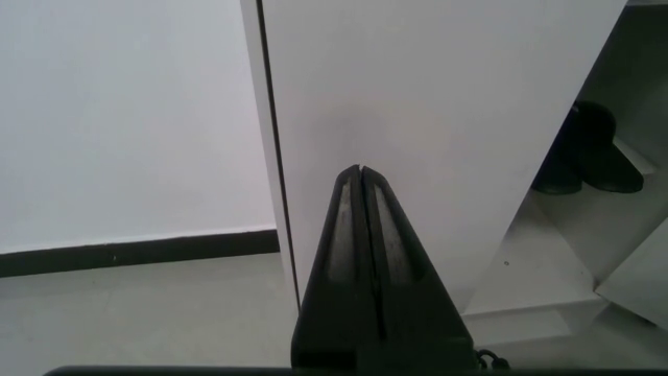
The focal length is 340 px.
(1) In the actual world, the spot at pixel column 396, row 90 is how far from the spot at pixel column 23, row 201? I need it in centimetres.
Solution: 63.8 centimetres.
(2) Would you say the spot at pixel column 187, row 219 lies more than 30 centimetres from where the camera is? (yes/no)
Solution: Yes.
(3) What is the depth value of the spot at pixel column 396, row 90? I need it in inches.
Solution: 8.2 inches.
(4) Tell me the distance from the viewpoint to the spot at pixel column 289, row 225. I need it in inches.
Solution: 10.2 inches.
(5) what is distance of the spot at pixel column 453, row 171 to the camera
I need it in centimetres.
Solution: 26.3 centimetres.
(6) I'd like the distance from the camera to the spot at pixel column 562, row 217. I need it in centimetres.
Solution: 55.4 centimetres.
